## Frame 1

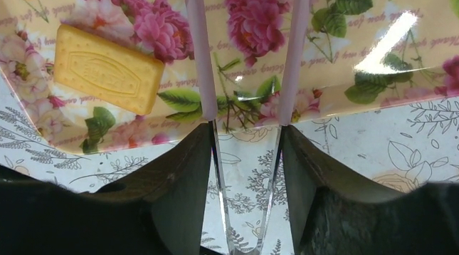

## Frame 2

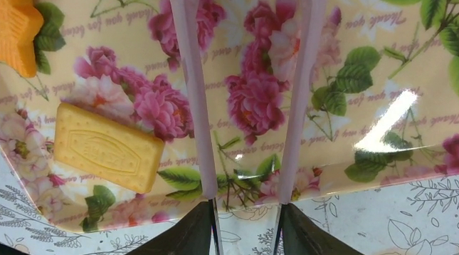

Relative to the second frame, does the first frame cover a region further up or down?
down
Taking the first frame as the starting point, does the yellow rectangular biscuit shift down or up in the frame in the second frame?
down
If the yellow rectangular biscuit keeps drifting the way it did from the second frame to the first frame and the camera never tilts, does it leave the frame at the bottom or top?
top
